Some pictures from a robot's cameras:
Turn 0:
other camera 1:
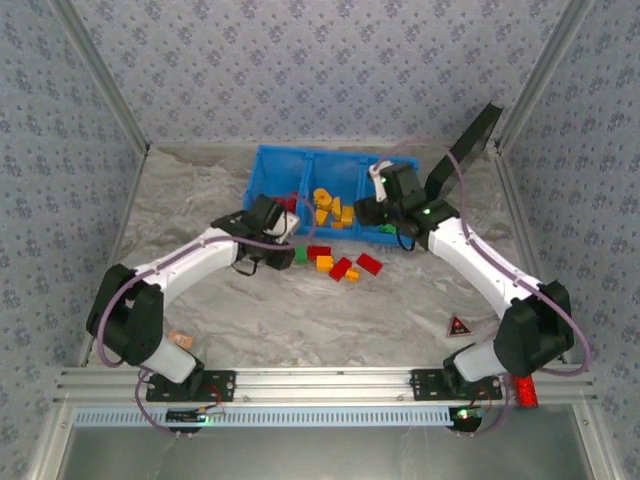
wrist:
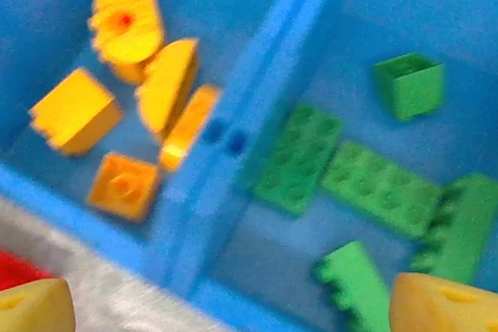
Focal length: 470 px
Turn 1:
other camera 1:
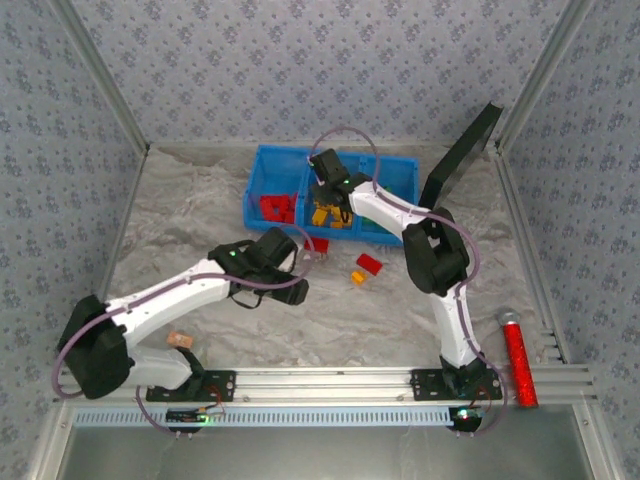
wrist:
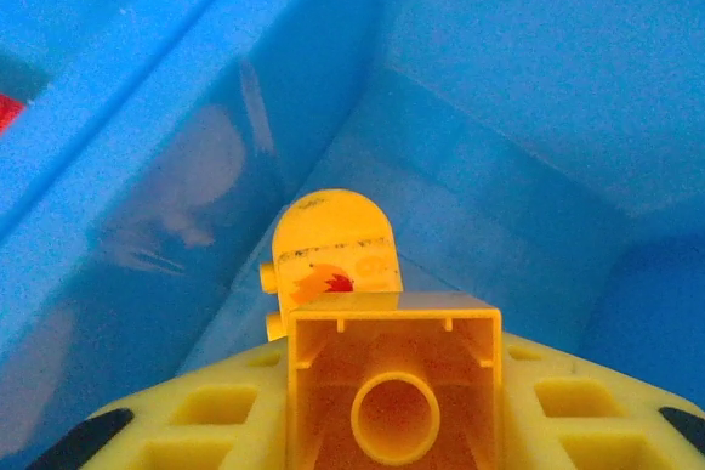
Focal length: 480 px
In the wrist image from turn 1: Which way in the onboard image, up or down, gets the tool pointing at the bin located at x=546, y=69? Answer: Up.
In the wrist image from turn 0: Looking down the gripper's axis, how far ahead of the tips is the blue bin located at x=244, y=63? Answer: 0.122 meters.
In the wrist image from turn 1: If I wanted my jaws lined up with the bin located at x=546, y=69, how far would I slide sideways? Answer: 0.051 meters to the right.
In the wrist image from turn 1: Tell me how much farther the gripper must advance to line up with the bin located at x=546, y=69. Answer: 0.088 meters.
